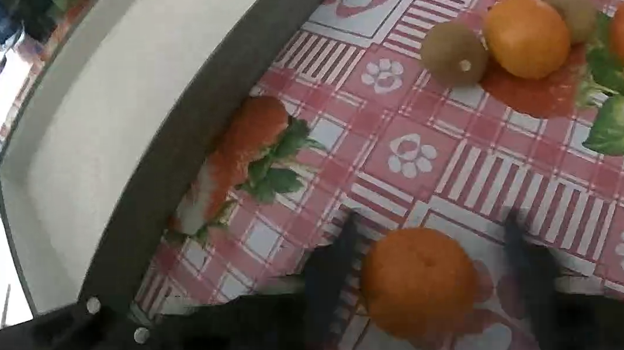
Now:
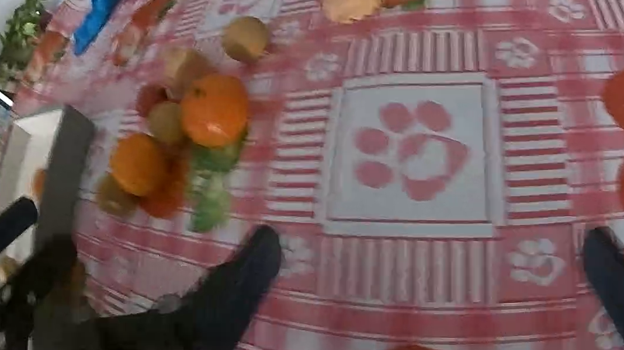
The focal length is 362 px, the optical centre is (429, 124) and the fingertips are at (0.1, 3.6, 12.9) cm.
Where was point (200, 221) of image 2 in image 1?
[608, 141]
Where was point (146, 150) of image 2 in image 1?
[562, 31]
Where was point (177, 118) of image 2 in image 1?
[590, 18]
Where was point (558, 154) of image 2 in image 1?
out of view
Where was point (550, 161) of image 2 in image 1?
out of view
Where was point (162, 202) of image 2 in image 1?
[533, 98]
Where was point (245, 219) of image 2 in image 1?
out of view
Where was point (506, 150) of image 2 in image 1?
out of view
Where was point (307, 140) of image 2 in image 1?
out of view
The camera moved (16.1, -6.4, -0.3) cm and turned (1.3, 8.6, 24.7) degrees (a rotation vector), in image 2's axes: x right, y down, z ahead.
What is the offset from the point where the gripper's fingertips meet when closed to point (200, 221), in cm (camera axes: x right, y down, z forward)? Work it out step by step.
Same point in image 1: (608, 141)
Lens distortion: too large to triangulate
Depth ≈ 14.7 cm
Right of the camera ≈ -11.3 cm
Down from the camera ≈ 4.8 cm
From the fingertips = (right, down, depth) - fingertips = (-11.3, 4.8, 14.7) - (0.1, 3.6, 12.9) = (-11.4, 1.2, 1.8) cm
Between the fingers? no
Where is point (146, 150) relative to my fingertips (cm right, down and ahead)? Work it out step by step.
Same point in image 1: (562, 31)
Lens distortion: too large to triangulate
Depth ≈ 14.5 cm
Right of the camera ≈ -14.7 cm
Down from the camera ≈ 1.4 cm
From the fingertips = (right, down, depth) - fingertips = (-14.7, 1.4, 14.5) - (0.1, 3.6, 12.9) = (-14.8, -2.2, 1.6) cm
Between the fingers? no
